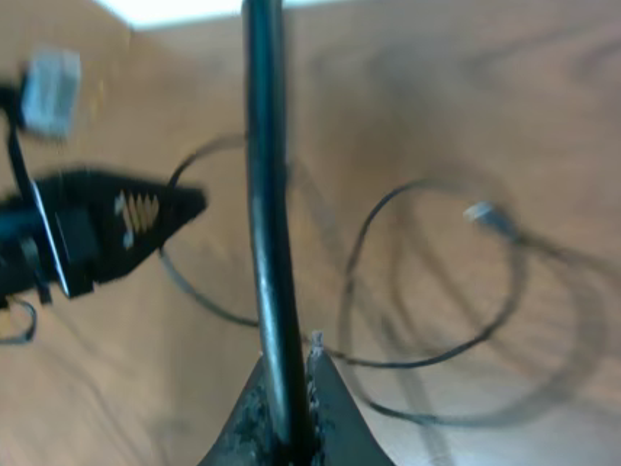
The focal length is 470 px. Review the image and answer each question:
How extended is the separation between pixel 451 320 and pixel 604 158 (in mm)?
166

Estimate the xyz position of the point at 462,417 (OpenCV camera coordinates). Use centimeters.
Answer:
(11.4, 13.9, 36.2)

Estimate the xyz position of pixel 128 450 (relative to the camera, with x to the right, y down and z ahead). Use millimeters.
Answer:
(-220, 263, 558)

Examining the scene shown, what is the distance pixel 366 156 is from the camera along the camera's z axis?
48.5 centimetres

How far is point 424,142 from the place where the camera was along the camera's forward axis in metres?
0.451

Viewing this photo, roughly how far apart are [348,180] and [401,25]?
182mm

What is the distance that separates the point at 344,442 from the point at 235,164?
559mm

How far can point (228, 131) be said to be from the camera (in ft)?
2.064

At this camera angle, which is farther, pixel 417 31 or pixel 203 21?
pixel 203 21

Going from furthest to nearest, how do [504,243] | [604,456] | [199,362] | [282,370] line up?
[199,362] > [504,243] > [604,456] > [282,370]

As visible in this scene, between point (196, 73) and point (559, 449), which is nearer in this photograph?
point (559, 449)

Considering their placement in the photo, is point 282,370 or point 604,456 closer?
point 282,370

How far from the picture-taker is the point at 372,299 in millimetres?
434

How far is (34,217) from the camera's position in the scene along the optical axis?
241 mm

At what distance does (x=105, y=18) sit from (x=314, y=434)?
0.979m

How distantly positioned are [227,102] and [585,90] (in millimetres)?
436

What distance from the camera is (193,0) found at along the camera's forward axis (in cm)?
73.0

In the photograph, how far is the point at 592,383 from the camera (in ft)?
1.060

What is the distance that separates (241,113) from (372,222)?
26.9 cm

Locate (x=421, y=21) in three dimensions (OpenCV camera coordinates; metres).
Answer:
(0.116, -0.223, 0.497)

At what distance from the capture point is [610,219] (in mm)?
346

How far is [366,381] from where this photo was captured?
0.413m

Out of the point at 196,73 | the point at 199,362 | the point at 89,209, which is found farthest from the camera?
the point at 196,73
